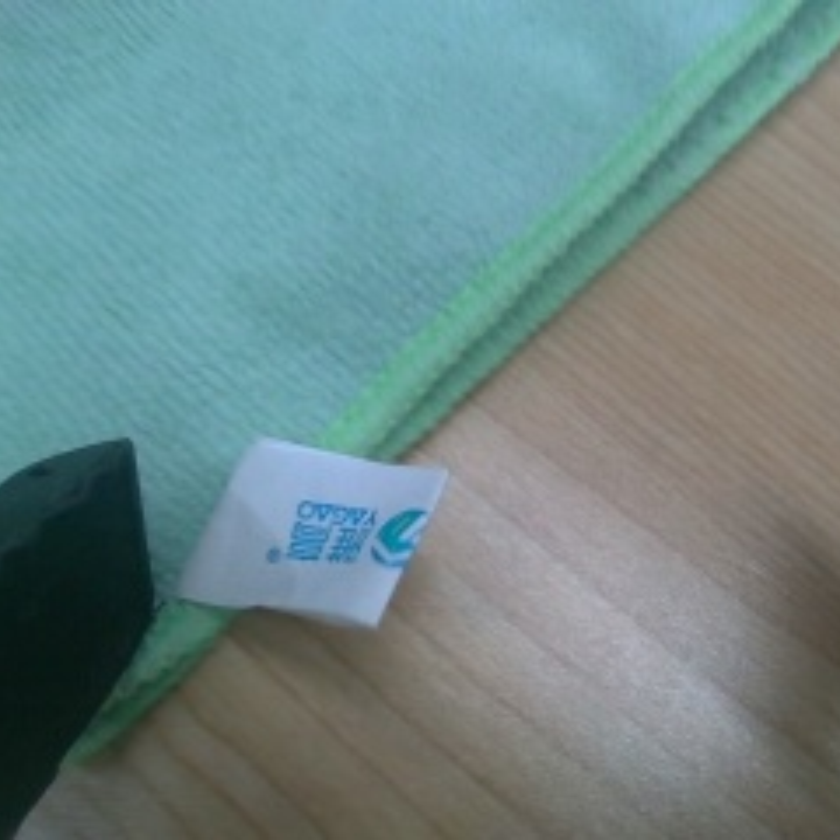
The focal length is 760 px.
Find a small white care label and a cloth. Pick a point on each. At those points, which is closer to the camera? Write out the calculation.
Small white care label: at (320, 516), depth ≈ 9.8 cm
Cloth: at (180, 225), depth ≈ 12.7 cm
Compare the depths: 9.8 < 12.7
Closer to the camera: small white care label
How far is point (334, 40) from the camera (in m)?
0.142
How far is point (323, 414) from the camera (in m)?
0.113
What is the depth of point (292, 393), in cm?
11.4
